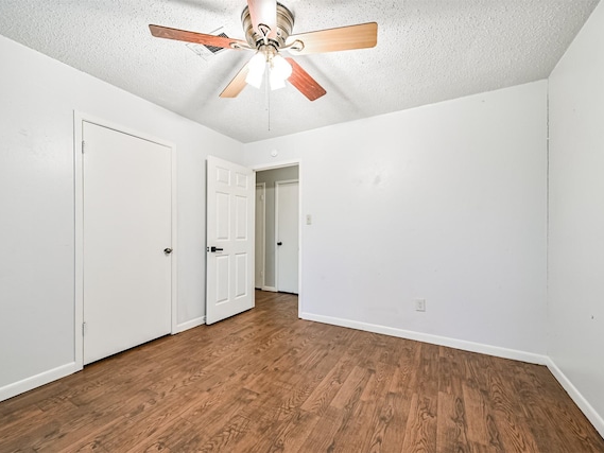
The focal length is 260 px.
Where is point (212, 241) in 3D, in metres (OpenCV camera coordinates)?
(-1.06, 0.18, 3.01)

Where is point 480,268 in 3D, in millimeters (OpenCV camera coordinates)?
(1603, 383, 2399)

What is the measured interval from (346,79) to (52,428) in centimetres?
301

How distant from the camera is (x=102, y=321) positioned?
6.85 ft

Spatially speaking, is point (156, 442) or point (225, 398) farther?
point (225, 398)

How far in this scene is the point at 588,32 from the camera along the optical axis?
1583 mm

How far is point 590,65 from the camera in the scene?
5.20 ft

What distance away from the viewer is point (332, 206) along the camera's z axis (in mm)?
3068

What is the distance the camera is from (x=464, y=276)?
246cm

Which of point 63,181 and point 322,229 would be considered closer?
point 63,181

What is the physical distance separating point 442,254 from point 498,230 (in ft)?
1.59

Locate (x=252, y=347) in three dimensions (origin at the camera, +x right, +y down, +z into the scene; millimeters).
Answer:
(-470, 1125, 2383)

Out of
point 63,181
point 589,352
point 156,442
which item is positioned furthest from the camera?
point 63,181

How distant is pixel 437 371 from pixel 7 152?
11.2 feet

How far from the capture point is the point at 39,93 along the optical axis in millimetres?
1758

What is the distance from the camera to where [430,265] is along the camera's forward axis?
2594 mm

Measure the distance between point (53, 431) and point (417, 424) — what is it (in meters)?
2.01

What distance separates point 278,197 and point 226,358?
295 cm

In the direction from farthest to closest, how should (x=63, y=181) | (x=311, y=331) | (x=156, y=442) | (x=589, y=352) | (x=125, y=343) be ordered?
(x=311, y=331) → (x=125, y=343) → (x=63, y=181) → (x=589, y=352) → (x=156, y=442)

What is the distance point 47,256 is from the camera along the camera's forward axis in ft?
5.85

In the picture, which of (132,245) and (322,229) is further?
(322,229)

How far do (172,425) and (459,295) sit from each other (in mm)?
2475

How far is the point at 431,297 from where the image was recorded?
8.46 feet
